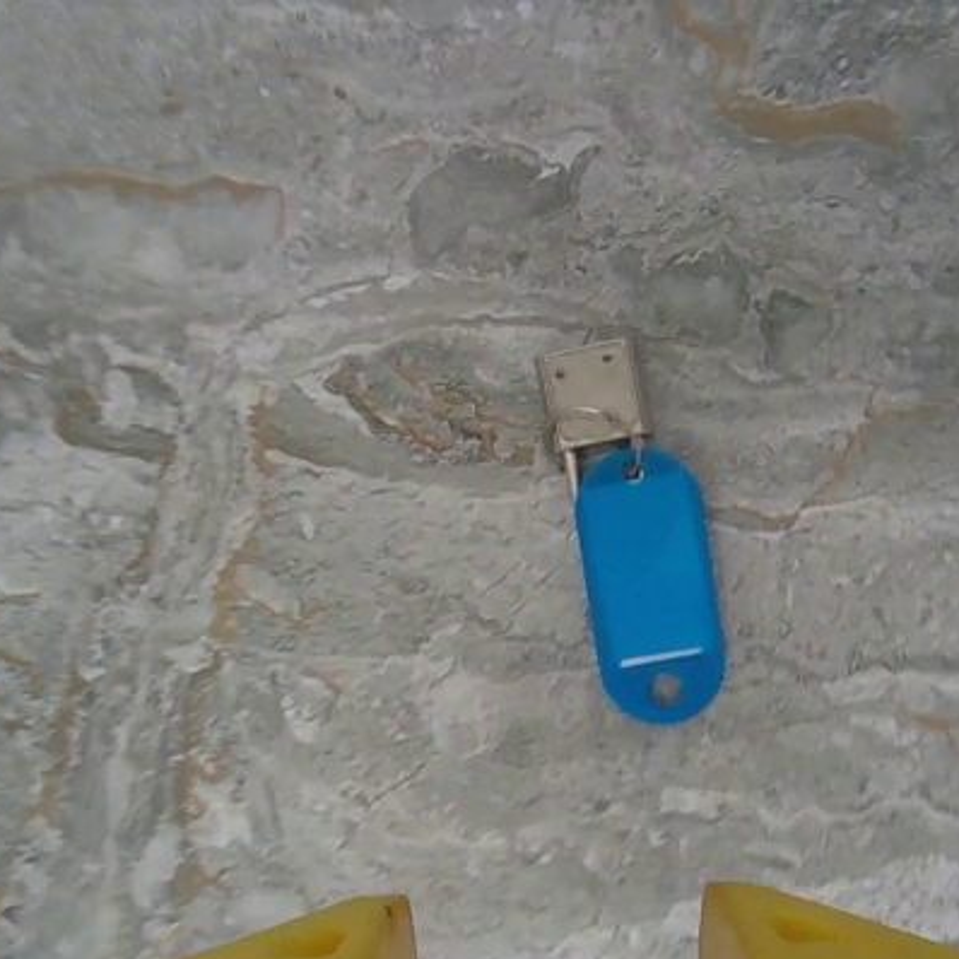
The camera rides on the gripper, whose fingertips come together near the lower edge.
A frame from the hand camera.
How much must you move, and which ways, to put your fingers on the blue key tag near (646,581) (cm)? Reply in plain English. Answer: Measured from the fingertips in the gripper frame, the blue key tag near (646,581) lies 1.6 centimetres right, 0.2 centimetres up and 7.8 centimetres forward.
